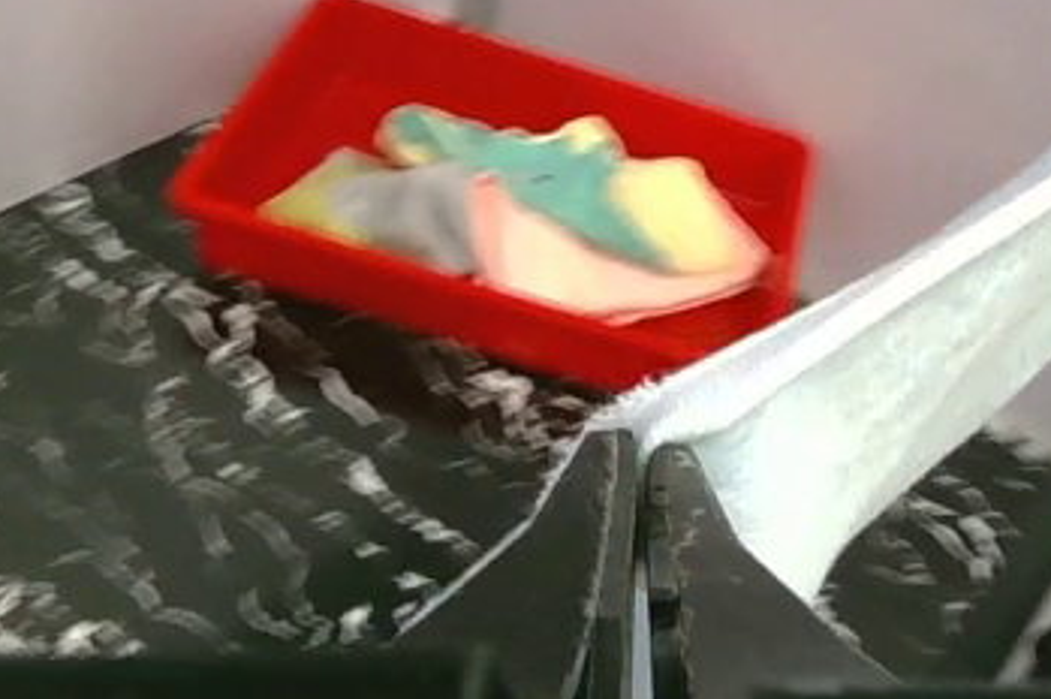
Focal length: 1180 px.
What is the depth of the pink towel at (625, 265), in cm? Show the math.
Actual size ~ 21.6 cm
Edges: (470, 230), (734, 291)
Apparent size = sqrt((734 - 470)**2 + (291 - 230)**2) = 271 px
Distance from the camera = focal length * actual size / apparent size = 1180 * 21.6 / 271 = 94.1 cm
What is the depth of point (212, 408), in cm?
77.6
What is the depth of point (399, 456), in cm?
78.6
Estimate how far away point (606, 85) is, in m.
1.002
